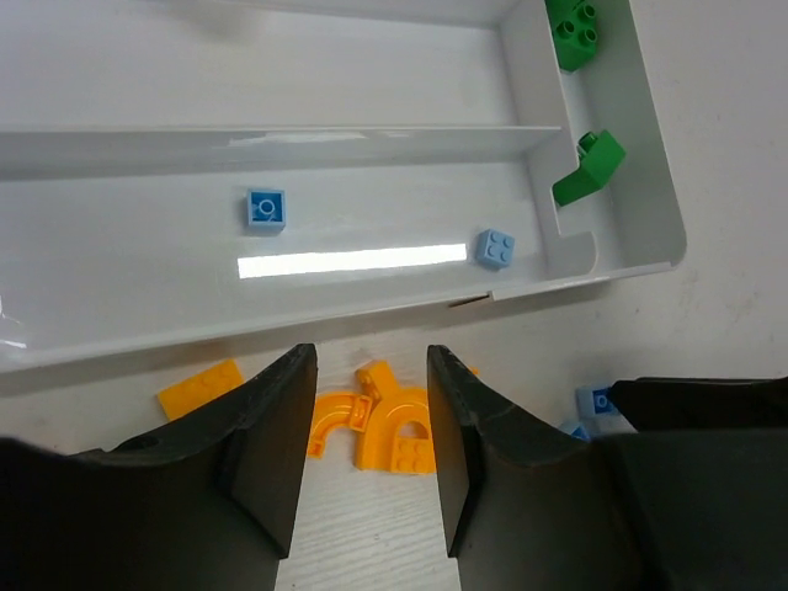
Which lies at the greater depth: the orange curved lego at (340, 409) or the blue brick at (595, 403)?
(1) the orange curved lego
(2) the blue brick
(2)

Determine whether the blue lego at (496, 245) is narrower than 40 millimetres.
(1) No
(2) Yes
(2)

What's the camera depth reading for the blue lego at (496, 245)?
(1) 250 millimetres
(2) 538 millimetres
(1)

